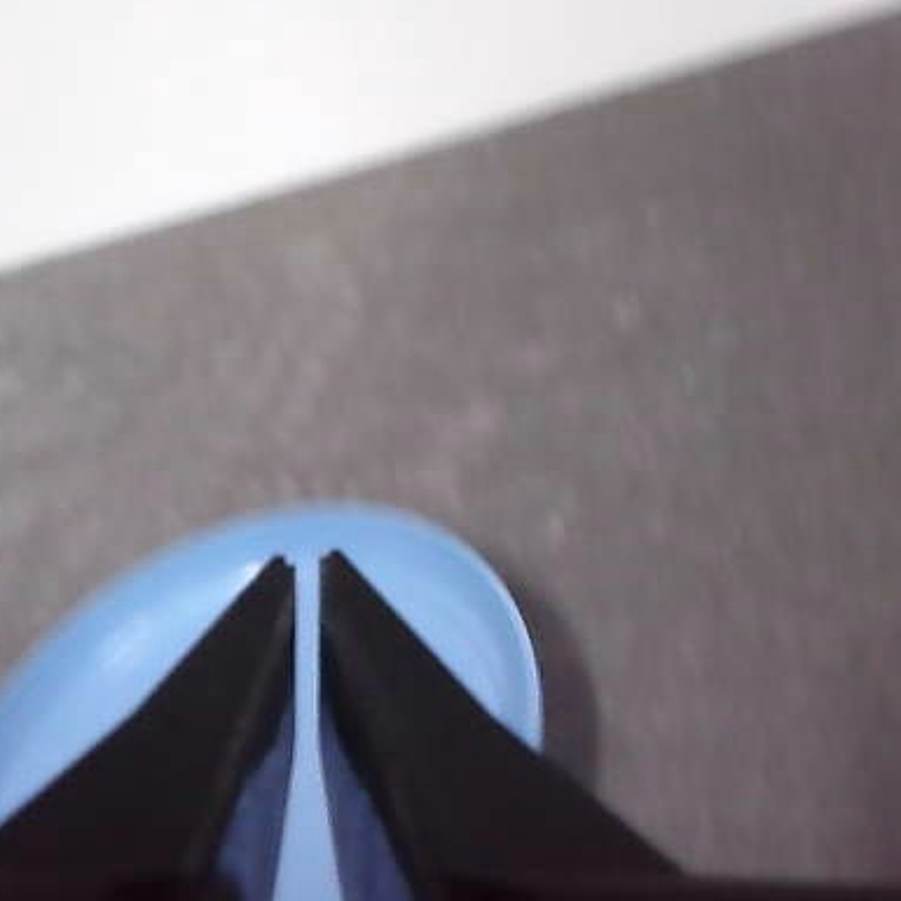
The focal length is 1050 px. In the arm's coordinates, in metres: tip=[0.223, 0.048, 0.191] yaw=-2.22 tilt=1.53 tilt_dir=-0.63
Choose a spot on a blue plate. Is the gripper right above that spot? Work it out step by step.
Blue plate: pixel (471, 633)
Where the gripper would land: below the picture
Gap right in the picture: about -0.010 m
Gap up in the picture: about 0.171 m
Picture right, in the arm's axes = (cos(yaw), sin(yaw)) = (cos(-2.22), sin(-2.22)) = (-0.605, -0.797)
Picture up, in the arm's axes = (-sin(yaw), cos(yaw)) = (0.797, -0.605)
Move = gap right * picture right + gap up * picture up = -0.010 * (-0.605, -0.797) + 0.171 * (0.797, -0.605) = (0.142, -0.095) m
Target = tip + move = (0.223, 0.048) + (0.142, -0.095) = (0.365, -0.047) m
Length of the move = sqrt(0.142^2 + (-0.095)^2) = 0.171 m
Lined up (within 0.02 m)? 0.171 >= 0.02, so no
